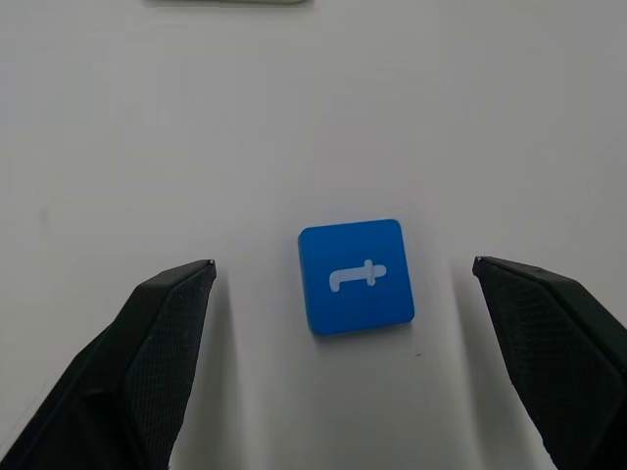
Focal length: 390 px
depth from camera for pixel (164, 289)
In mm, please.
Around 75 millimetres.
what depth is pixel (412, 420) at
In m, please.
Pixel (412, 420) sits about 0.123 metres away.
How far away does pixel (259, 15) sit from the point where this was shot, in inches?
5.4 inches from the camera.
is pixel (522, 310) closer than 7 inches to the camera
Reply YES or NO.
YES
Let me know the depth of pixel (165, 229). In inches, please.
Somewhere near 4.8 inches.
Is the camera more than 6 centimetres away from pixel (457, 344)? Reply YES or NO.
YES
